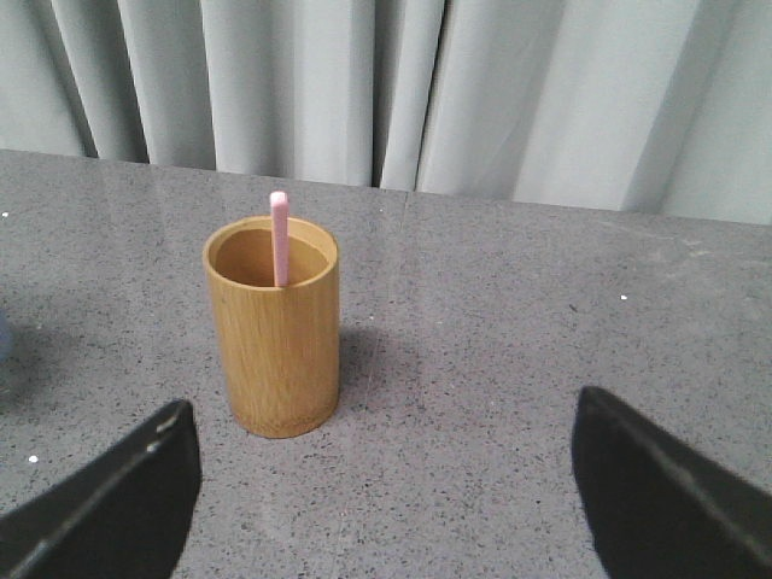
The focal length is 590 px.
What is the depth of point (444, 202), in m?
0.682
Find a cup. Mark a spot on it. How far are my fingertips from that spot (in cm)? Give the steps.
Where the fingertips would meet: pixel (397, 438), depth ≈ 11.7 cm
Cup: pixel (278, 332), depth ≈ 34.4 cm
Forward = object depth - fingertip depth = 34.4 - 11.7 = 22.7 cm
Right of the fingertips ≈ -6.3 cm
Down from the fingertips ≈ 0.1 cm
Straight-line distance = sqrt(forward^2 + right^2 + down^2) = sqrt(22.7^2 + (-6.3)^2 + 0.1^2) = 23.6 cm
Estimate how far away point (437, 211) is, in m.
0.663
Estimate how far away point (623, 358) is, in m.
0.486
